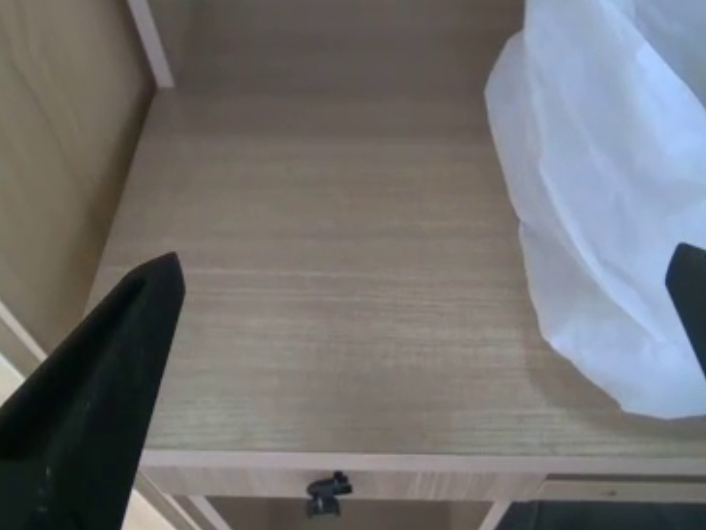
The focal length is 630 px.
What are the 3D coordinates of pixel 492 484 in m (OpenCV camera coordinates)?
(0.100, 0.160, 0.458)

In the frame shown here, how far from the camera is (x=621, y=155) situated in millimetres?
361

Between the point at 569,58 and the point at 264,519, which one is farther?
the point at 264,519

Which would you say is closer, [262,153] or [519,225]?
[519,225]

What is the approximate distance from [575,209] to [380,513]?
2.212 feet

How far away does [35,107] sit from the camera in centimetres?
41.7

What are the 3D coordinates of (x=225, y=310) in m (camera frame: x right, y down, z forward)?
(-0.085, 0.031, 0.424)

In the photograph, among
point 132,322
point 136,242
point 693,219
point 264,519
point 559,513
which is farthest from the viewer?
point 559,513

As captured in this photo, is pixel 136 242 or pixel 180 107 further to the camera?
pixel 180 107

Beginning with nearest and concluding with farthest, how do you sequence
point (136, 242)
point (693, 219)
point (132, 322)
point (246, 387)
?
point (132, 322) < point (693, 219) < point (246, 387) < point (136, 242)

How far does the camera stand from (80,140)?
1.549 ft

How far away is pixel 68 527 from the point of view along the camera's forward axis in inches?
3.16

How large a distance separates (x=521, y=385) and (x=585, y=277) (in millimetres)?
76

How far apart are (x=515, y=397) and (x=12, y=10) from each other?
1.238ft

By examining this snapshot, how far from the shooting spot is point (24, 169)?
410mm

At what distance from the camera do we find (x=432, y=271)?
0.44m

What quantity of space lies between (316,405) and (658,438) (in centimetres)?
20.2

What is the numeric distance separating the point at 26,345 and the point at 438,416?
0.922ft

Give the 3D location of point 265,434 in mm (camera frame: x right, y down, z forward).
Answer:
(-52, 100, 372)

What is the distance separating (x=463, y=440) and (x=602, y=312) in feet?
0.35

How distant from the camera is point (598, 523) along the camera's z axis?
3.278 feet

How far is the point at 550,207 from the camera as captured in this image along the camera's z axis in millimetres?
398

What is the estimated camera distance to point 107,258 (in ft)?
1.48
